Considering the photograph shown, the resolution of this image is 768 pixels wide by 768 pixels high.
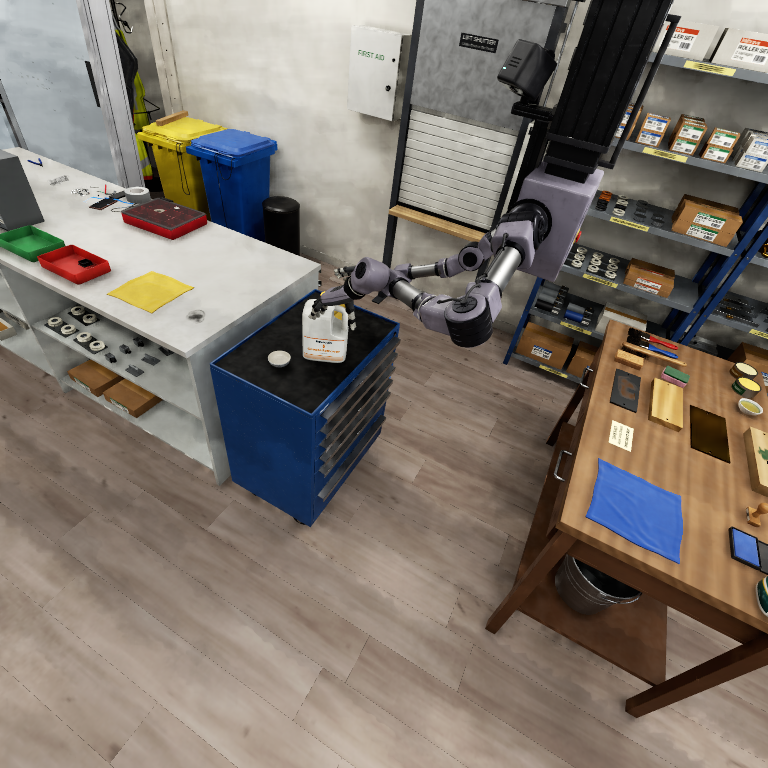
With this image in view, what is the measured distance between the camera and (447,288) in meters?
3.631

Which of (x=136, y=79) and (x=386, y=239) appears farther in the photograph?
(x=136, y=79)

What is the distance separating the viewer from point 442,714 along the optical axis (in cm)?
164.2

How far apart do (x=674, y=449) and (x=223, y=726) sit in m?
1.877

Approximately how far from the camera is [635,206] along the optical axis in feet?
8.403

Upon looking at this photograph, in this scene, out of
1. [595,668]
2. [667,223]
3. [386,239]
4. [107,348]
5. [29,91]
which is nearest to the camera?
[595,668]

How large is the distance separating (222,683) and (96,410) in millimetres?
1660

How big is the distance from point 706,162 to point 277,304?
7.083 ft

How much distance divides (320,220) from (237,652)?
3.292 metres

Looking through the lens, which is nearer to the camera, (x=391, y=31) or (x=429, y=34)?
(x=429, y=34)

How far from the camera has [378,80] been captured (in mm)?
2836

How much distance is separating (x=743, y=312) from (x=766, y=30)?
1.351 meters

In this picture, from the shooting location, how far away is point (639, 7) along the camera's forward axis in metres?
0.904

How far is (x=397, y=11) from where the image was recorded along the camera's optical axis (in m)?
2.701

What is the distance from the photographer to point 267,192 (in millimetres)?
3716

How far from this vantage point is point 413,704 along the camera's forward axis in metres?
1.653

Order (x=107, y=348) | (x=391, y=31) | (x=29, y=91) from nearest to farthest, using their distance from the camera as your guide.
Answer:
(x=107, y=348)
(x=391, y=31)
(x=29, y=91)

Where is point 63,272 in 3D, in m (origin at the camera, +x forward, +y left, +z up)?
(1.823, 1.343, 0.467)

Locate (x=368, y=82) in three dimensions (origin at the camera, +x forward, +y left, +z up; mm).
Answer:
(2872, 102, 1991)

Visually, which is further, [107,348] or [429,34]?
[429,34]

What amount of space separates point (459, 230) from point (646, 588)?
2377 millimetres

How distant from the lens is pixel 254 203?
362.0 centimetres

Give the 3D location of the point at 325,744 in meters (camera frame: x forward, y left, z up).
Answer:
(1.537, 0.207, -1.273)
